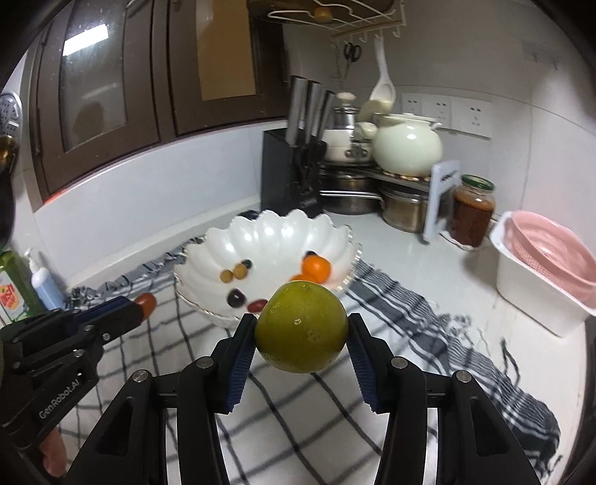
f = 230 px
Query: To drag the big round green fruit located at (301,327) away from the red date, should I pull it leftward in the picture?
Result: no
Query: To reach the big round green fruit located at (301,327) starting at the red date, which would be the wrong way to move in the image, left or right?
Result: left
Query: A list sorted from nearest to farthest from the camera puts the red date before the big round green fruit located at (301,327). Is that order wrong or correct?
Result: wrong
